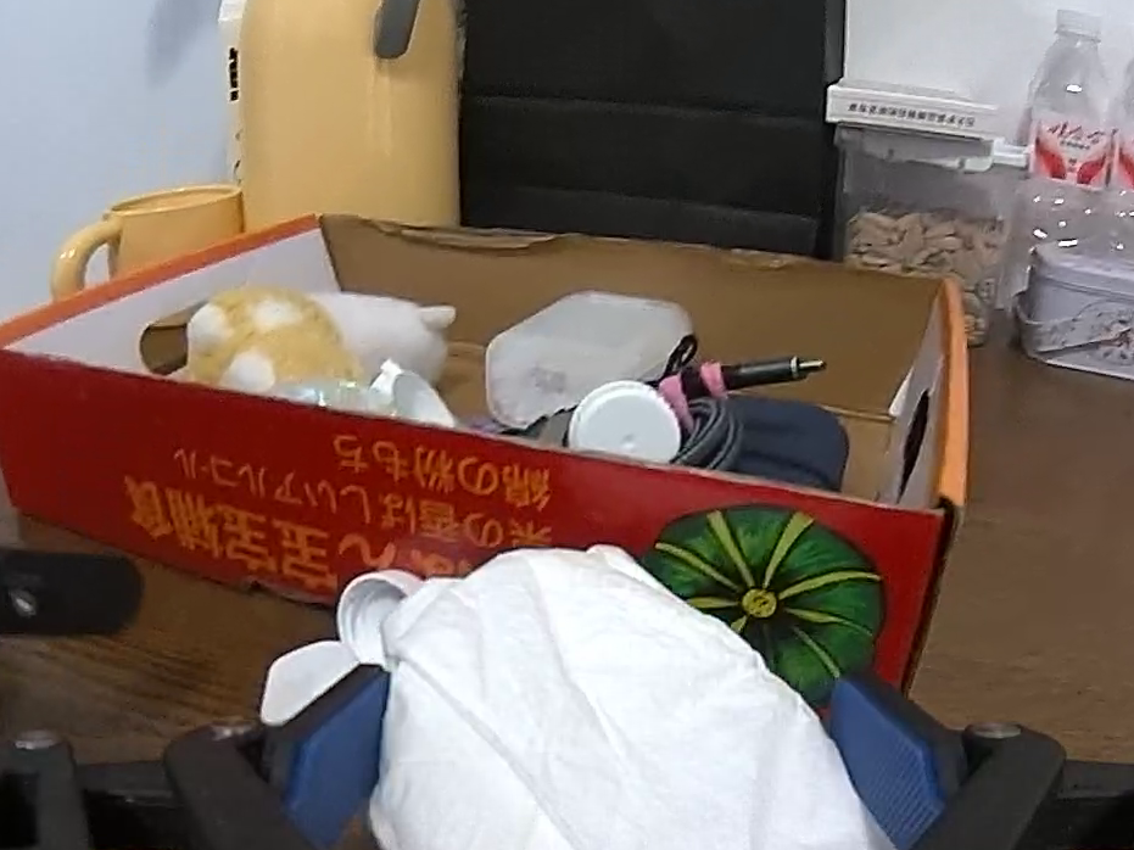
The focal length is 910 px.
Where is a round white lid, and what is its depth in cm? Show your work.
Location: (624, 417)
Endpoints: (576, 409), (680, 428)
Apparent span = √((680 - 576)² + (428 - 409)²) = 106 px
True span ≈ 2.9 cm
Distance from the camera = focal length × true span / apparent span = 910 × 2.9 / 106 = 24.9 cm
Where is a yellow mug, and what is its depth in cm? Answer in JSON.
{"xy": [143, 229], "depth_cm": 48.6}
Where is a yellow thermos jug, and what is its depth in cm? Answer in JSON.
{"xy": [346, 21], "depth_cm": 44.8}
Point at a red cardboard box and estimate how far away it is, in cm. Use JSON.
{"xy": [238, 488], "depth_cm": 23.9}
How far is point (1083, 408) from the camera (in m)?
0.439
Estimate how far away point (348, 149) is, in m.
0.479
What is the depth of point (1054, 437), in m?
0.398
